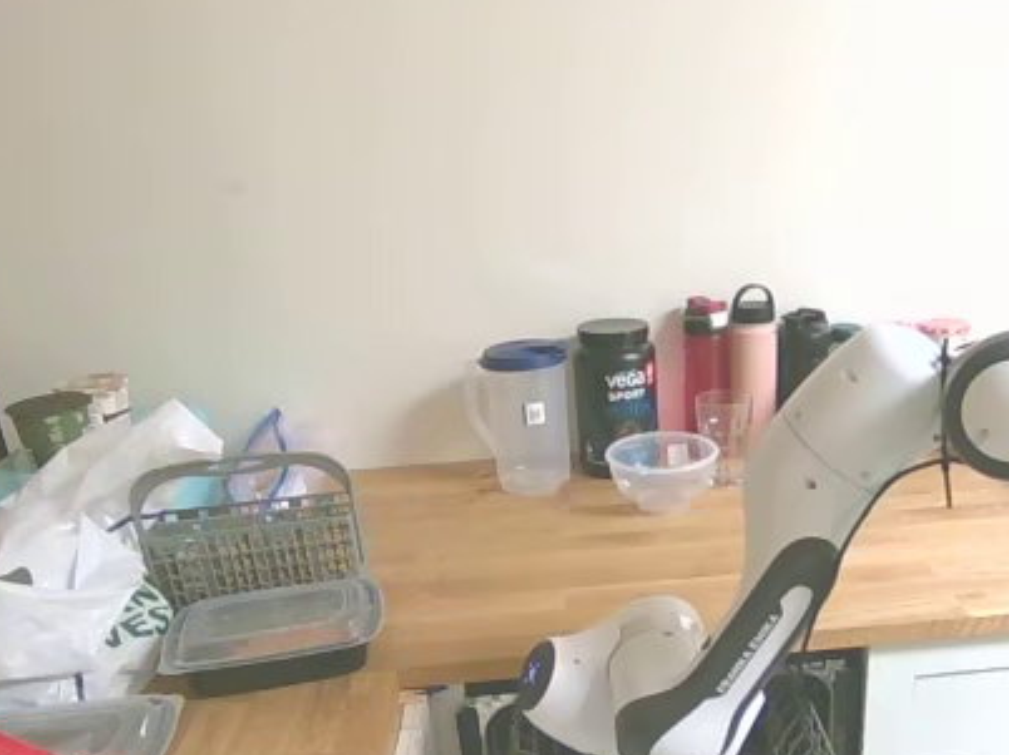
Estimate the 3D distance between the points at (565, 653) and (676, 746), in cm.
14.6
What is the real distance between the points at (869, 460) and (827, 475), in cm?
3.4
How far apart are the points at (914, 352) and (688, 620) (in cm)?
31.6
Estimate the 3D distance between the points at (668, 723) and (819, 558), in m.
0.183
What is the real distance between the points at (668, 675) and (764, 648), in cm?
9.4
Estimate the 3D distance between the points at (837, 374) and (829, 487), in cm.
8.6
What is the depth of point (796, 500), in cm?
76.9
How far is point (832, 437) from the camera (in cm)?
74.8
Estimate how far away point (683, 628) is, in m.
0.890
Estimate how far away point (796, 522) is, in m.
0.768
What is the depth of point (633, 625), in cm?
90.0
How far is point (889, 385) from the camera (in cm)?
72.7
